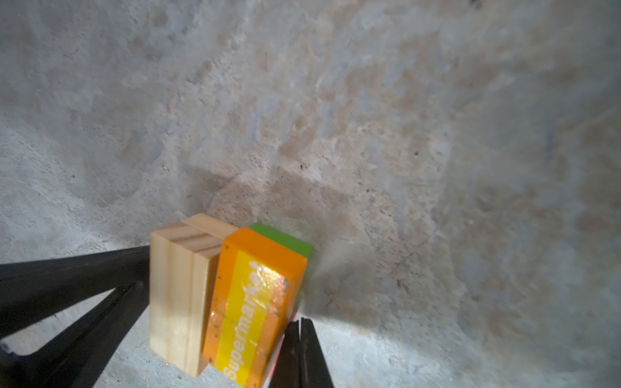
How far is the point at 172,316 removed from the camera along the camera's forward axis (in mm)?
93

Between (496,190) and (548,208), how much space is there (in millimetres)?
14

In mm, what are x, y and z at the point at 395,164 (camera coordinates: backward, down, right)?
(-79, -15, 35)

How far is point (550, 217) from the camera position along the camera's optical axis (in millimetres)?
68

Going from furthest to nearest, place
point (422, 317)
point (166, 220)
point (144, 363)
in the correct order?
1. point (144, 363)
2. point (166, 220)
3. point (422, 317)

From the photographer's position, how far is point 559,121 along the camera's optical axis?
2.46 inches

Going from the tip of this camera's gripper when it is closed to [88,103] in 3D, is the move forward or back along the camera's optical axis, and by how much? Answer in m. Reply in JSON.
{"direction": "forward", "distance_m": 0.029}

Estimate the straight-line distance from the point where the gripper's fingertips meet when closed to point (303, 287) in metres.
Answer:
0.018

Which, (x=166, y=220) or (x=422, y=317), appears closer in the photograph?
(x=422, y=317)

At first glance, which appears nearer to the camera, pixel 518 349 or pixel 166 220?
pixel 518 349

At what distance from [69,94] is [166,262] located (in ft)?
0.399

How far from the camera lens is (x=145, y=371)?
17.1 centimetres

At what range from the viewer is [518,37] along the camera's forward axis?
0.202 feet

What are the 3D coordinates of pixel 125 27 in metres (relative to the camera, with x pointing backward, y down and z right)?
(-0.103, -0.081, -0.082)

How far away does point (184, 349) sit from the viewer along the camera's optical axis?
0.096m

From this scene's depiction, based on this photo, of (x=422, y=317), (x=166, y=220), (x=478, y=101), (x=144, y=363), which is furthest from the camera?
(x=144, y=363)

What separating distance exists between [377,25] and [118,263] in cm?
13.0

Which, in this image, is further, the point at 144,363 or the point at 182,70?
the point at 144,363

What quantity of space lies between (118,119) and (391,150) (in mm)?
140

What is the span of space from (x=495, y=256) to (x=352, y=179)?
0.055 meters

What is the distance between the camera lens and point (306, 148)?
88mm

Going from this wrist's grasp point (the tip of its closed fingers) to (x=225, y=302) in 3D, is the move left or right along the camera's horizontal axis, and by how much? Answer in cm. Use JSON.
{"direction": "left", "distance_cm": 2.6}

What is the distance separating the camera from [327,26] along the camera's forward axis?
7.6cm

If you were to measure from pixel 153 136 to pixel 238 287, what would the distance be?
3.51 inches

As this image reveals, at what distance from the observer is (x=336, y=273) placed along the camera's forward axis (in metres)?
0.096

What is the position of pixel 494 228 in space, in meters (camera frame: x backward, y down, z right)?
(-0.073, 0.006, 0.066)

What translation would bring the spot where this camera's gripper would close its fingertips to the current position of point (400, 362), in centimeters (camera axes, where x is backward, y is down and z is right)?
(-0.1, 1.3, 4.6)
